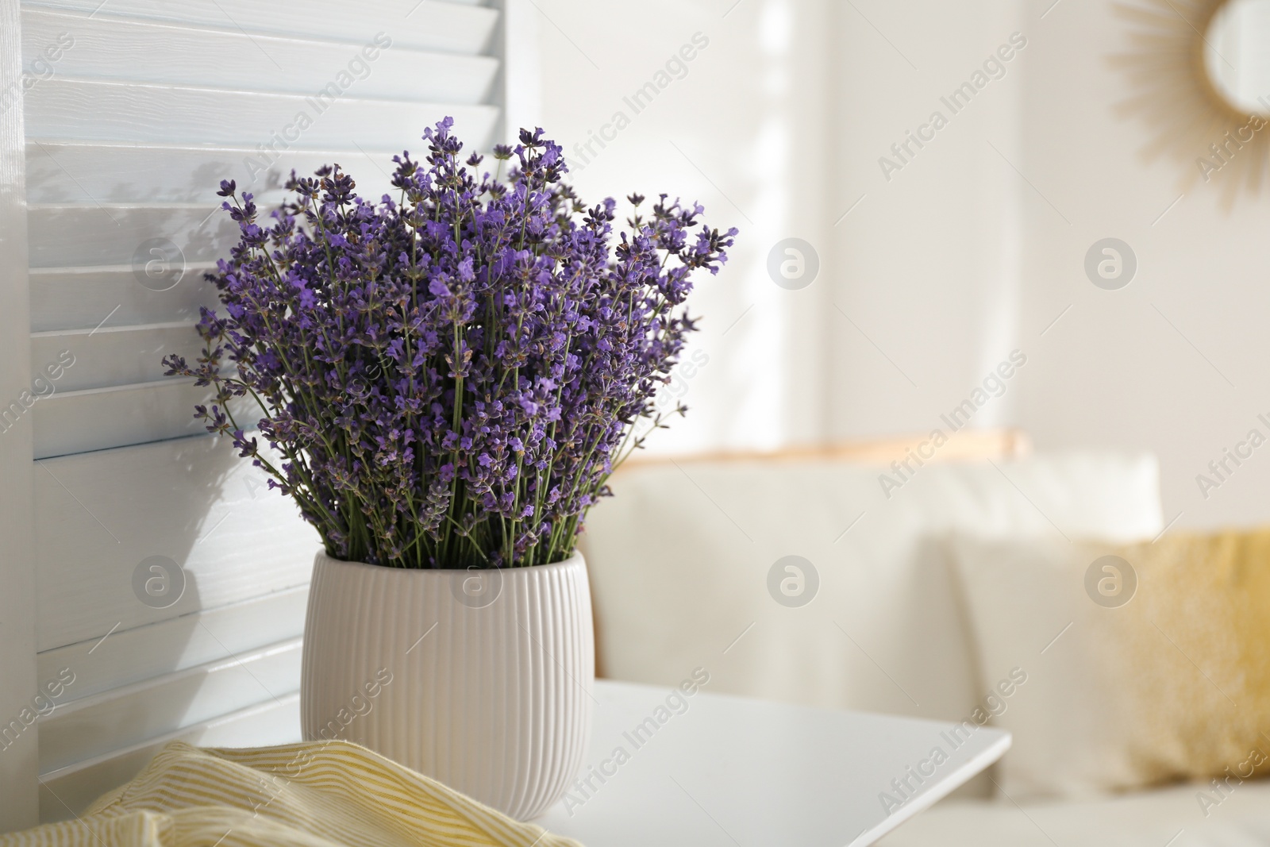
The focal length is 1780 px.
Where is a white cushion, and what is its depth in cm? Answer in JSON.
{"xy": [869, 571], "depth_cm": 152.3}
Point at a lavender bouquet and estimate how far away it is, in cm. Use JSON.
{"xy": [448, 352], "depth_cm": 87.8}
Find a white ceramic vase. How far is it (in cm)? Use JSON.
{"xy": [455, 672], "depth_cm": 88.3}
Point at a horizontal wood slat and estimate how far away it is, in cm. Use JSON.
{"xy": [247, 57], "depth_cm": 97.3}
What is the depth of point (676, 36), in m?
1.79
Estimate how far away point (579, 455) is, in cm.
91.1
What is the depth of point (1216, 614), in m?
1.50
